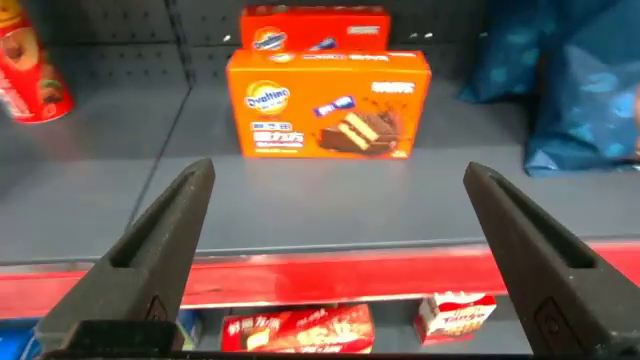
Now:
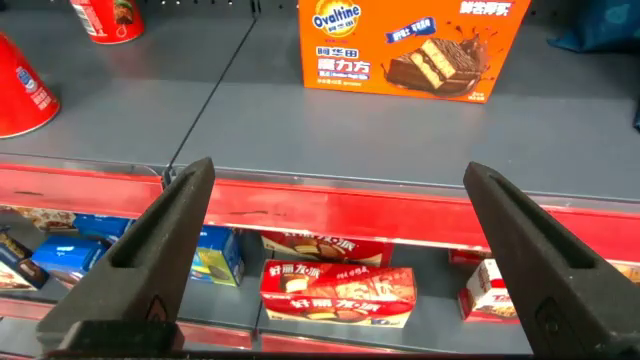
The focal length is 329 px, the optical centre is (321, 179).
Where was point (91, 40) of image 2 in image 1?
[15, 121]
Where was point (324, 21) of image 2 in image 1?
[257, 101]
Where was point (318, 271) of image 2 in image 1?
[278, 321]
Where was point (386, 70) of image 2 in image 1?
[318, 138]
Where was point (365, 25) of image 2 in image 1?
[294, 103]
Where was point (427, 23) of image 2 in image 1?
[348, 100]
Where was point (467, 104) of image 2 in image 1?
[392, 161]
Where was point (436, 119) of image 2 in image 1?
[367, 178]
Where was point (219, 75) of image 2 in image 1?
[158, 150]
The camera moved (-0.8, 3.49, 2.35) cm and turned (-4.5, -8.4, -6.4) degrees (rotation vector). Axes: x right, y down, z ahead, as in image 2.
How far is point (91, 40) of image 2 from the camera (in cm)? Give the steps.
Same point in image 1: (15, 121)
Lens distortion: small
Corrected for the turn = (15, 121) rotated by (4.5, 8.4, 6.4) degrees = (98, 74)
Parallax in y = 74 - 40 = 34 px
Pixels from centre = 74 - 179 = -105 px
Depth = (focal length × move down - pixels from centre × move ahead) / parallax = (329 × 3.49 - (-105) × 2.35) / 34 = (1148.21 - (-246.75)) / 34 = 1394.96 / 34 = 41.0 cm
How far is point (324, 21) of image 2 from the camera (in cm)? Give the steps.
Same point in image 1: (257, 101)
Lens distortion: small
Corrected for the turn = (257, 101) rotated by (4.5, 8.4, 6.4) degrees = (316, 71)
Parallax in y = 71 - 21 = 50 px
Pixels from centre = 71 - 179 = -108 px
Depth = (focal length × move down - pixels from centre × move ahead) / parallax = (329 × 3.49 - (-108) × 2.35) / 50 = (1148.21 - (-253.8)) / 50 = 1402.01 / 50 = 28.0 cm
